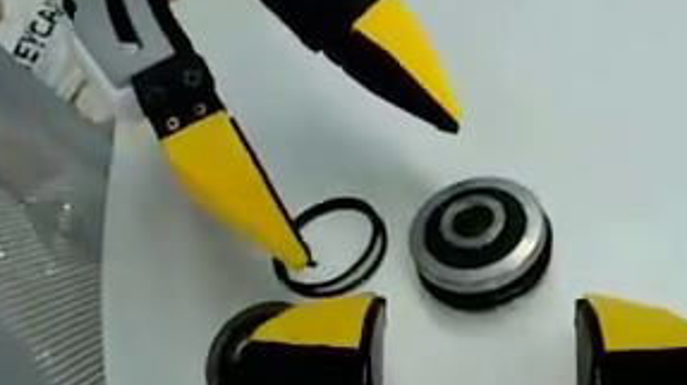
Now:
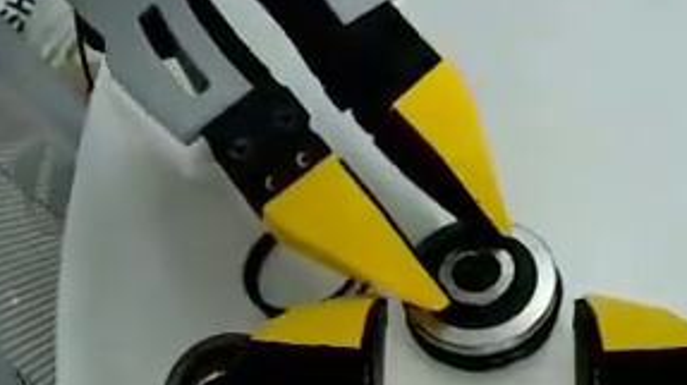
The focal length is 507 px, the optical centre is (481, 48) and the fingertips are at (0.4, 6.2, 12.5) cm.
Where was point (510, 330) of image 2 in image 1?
[503, 267]
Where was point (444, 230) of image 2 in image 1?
[441, 192]
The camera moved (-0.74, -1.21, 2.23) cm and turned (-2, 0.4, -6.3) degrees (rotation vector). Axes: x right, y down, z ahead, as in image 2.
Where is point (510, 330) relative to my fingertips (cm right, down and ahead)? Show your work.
In image 1: (503, 267)
Lens distortion: too large to triangulate
Depth ≈ 10.7 cm
Right of the camera ≈ 0.7 cm
Down from the camera ≈ 6.7 cm
Offset = (right, down, depth) - fingertips = (0.7, 6.7, 10.7) - (0.4, 6.2, 12.5) = (0.3, 0.5, -1.8) cm
Would closing now pinch that exact spot? yes
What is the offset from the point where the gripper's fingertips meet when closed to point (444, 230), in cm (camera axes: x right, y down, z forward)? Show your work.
In image 1: (441, 192)
Lens distortion: small
Corrected for the turn = (441, 192) rotated by (2, -0.4, 6.3) degrees = (423, 168)
Disparity in y = 168 - 230 = -62 px
Pixels from centre = 168 - 48 = 120 px
Depth = (focal length · move down - pixels from centre · move ahead) / disparity = (507 · (-1.21) - 120 · 2.23) / (-62) = (-613.47 - 267.6) / (-62) = -881.07 / (-62) = 14.2 cm
Right of the camera ≈ -1.1 cm
Down from the camera ≈ 5.4 cm
Offset = (right, down, depth) - fingertips = (-1.1, 5.4, 14.2) - (0.4, 6.2, 12.5) = (-1.5, -0.8, 1.7) cm
Would closing now pinch that exact spot? no
